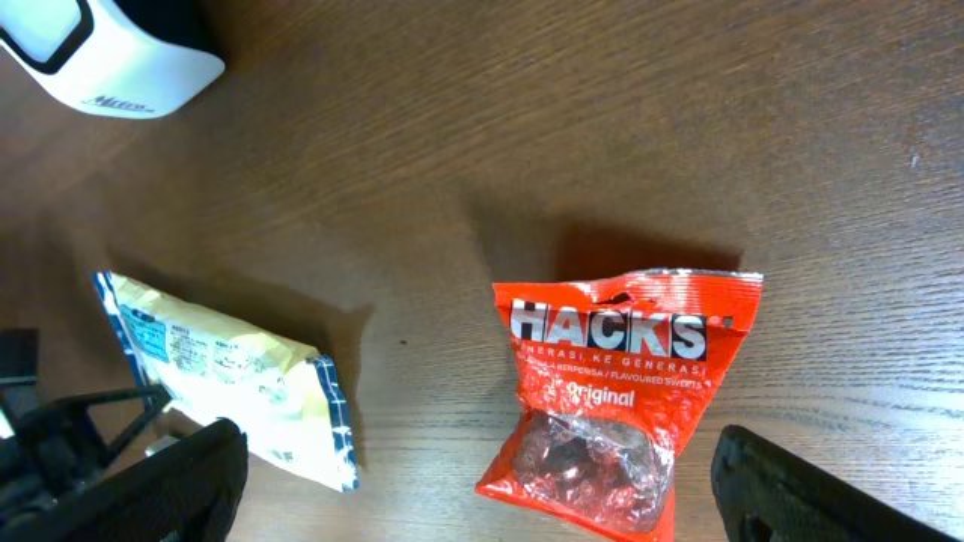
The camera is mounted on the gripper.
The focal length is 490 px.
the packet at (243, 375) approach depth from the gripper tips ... 210 millimetres
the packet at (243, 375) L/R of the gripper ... Left
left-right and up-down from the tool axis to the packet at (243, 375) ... 168 millimetres left and 141 millimetres down
